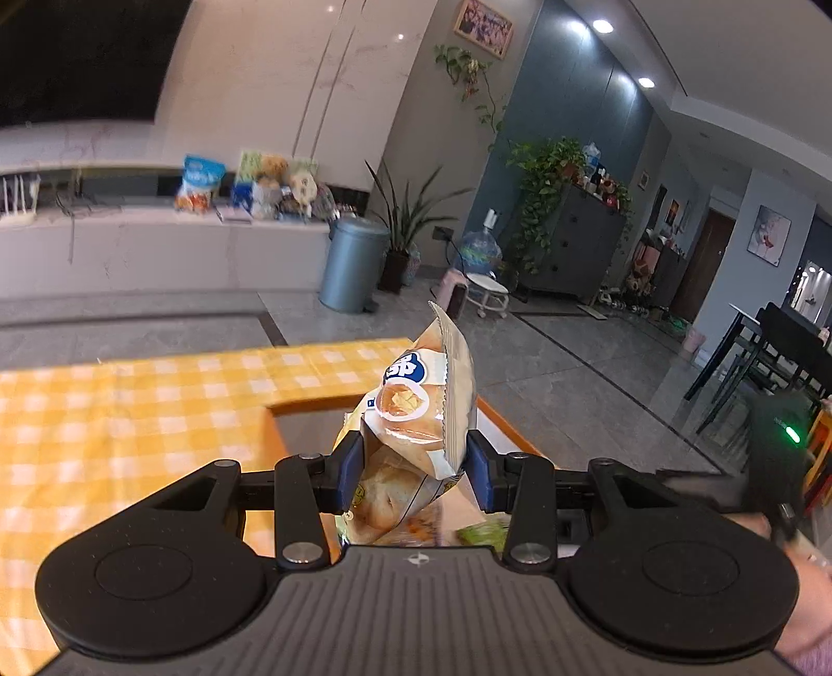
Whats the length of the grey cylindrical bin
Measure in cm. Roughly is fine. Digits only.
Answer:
42
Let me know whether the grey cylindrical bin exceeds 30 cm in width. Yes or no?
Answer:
No.
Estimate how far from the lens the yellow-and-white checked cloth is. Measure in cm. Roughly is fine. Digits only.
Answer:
29
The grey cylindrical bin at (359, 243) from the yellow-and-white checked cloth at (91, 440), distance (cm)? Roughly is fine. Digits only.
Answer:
141
